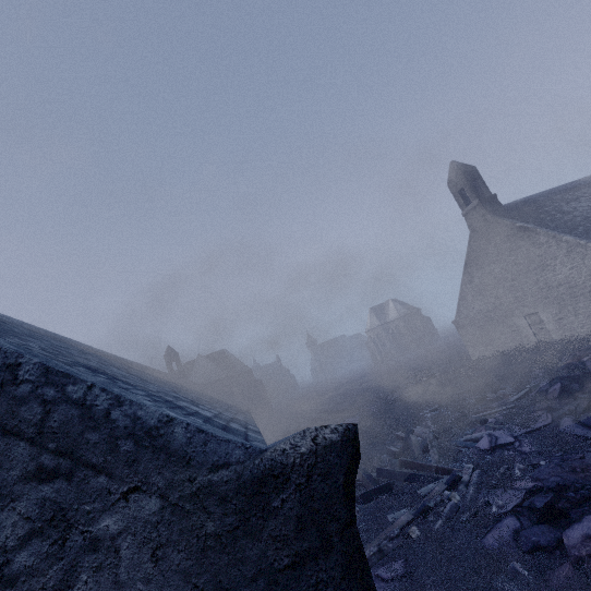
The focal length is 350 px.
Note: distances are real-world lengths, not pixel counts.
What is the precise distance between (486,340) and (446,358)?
1099 cm

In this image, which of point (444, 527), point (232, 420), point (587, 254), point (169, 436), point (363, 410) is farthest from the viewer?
point (363, 410)

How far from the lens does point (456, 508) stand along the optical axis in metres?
6.48

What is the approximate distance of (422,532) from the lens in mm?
6057

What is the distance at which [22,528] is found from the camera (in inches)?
54.5

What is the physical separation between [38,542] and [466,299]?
2884cm

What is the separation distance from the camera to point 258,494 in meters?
1.52

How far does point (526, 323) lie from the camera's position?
22782mm

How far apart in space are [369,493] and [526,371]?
12050mm

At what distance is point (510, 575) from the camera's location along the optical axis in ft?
15.0

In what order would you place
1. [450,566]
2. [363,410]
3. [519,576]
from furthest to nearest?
[363,410], [450,566], [519,576]

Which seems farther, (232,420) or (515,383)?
(515,383)

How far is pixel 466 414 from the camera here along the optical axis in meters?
12.5

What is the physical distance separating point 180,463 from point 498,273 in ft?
84.9

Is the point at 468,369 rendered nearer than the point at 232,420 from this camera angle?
No

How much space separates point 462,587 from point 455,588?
0.55 feet

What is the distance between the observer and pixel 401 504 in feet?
23.9

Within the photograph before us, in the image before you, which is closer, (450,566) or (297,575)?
(297,575)

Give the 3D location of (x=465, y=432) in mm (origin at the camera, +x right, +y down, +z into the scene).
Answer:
(5420, 4433, 11499)

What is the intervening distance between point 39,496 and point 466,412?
14.2 metres

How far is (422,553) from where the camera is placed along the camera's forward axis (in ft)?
18.2

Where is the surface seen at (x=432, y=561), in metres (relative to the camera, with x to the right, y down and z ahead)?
(2.08, 4.09, 5.43)

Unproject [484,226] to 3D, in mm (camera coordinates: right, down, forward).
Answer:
(12086, -4390, 23255)
